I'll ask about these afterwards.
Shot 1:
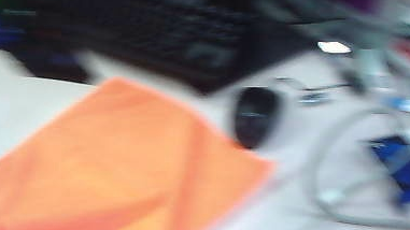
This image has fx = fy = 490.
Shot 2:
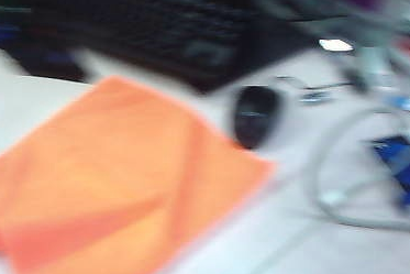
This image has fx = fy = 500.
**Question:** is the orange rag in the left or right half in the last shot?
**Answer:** Left.

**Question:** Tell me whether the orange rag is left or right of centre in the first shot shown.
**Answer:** Left.

